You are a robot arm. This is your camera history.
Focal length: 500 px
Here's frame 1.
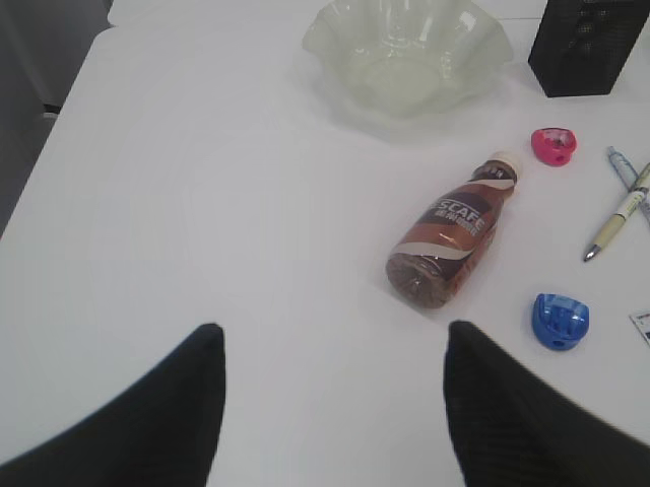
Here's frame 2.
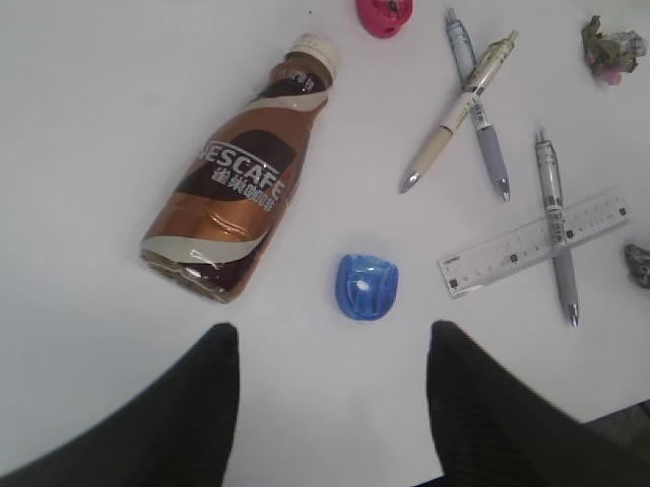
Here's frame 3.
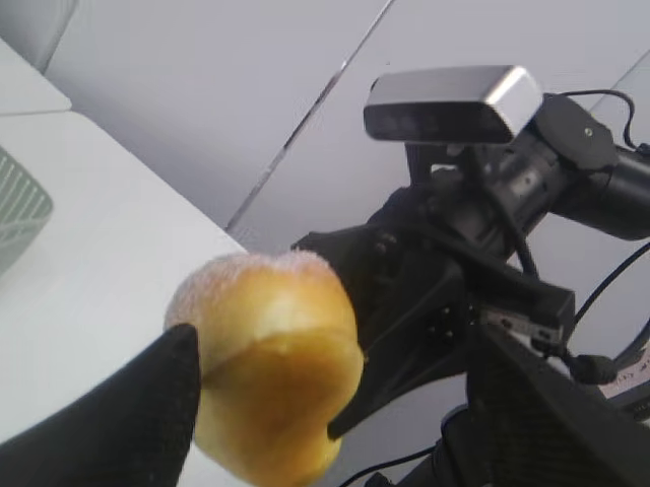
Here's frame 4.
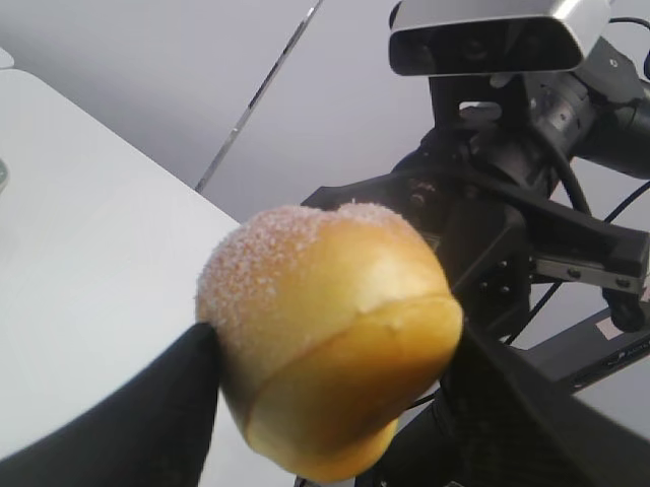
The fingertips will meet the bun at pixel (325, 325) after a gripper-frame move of 0.2 centimetres left, 2.4 centimetres up and 2.4 centimetres back.
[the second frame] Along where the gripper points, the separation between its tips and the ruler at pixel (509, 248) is 23.1 centimetres.
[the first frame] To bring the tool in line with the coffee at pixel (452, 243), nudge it right.
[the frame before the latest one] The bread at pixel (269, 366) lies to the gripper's left.
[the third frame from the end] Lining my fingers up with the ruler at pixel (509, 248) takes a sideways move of 12.9 centimetres right.
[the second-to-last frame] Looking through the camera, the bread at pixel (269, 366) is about 11.2 centimetres away.
